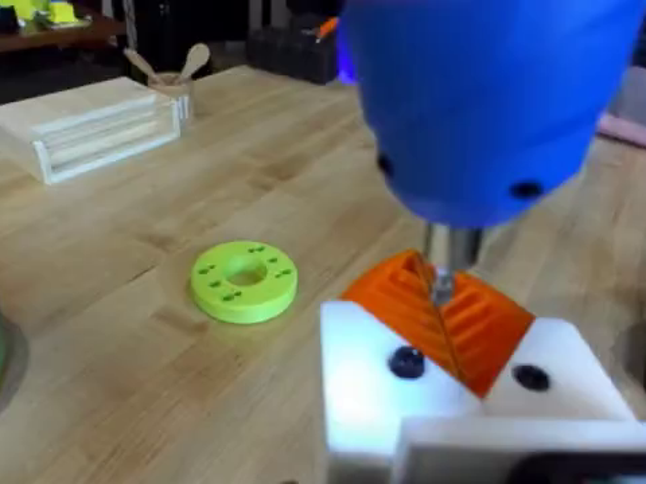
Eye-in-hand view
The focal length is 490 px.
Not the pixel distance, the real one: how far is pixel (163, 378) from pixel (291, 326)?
10.8 cm
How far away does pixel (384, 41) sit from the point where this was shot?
7.6 cm
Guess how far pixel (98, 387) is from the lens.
33.0 cm
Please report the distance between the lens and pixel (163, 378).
34.2 cm
